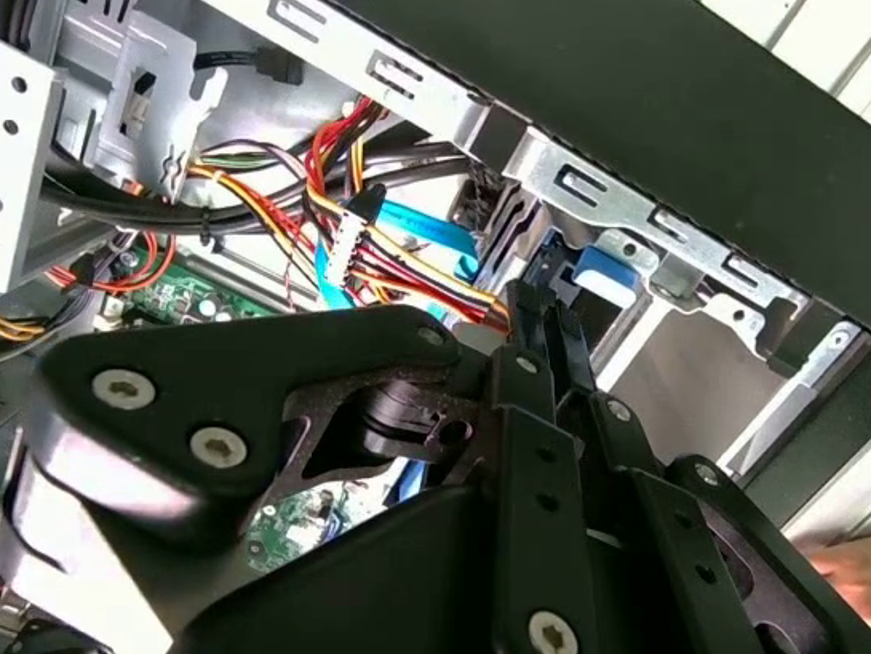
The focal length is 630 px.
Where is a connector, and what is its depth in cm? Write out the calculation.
Position in the image: (275, 63)
Endpoints: (256, 54), (304, 76)
Size in the image = √((304 − 256)² + (76 − 54)²) = 53 px
Actual size ≈ 2.2 cm
Depth = focal length × actual size ÷ size in the image = 630 × 2.2 ÷ 53 = 26.2 cm
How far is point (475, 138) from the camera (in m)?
0.141
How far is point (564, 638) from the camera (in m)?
0.065
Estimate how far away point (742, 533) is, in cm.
11.0
